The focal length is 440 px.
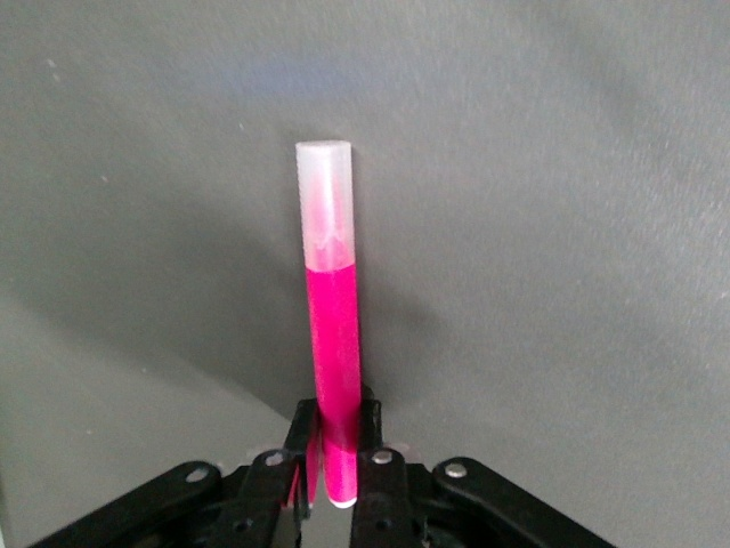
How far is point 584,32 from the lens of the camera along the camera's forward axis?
4.30 inches

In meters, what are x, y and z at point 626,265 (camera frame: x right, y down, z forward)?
(0.076, -0.004, 0.130)

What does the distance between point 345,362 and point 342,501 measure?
5.6 cm

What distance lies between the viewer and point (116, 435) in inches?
7.48

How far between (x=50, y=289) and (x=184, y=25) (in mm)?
109

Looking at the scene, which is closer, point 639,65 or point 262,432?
point 639,65

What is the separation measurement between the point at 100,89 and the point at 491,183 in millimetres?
120

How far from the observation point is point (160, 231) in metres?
0.148

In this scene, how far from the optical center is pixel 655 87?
111 millimetres

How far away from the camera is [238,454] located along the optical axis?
18.3cm

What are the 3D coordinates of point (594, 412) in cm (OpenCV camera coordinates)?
(7.8, 4.6, 15.1)

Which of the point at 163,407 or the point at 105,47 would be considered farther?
the point at 163,407

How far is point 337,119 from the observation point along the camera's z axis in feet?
0.413

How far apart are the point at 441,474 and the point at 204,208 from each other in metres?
0.106

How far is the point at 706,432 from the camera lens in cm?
14.7

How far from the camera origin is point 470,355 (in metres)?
0.149

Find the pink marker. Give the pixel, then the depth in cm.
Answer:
[332, 355], 13.4 cm

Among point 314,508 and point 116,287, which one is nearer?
point 116,287
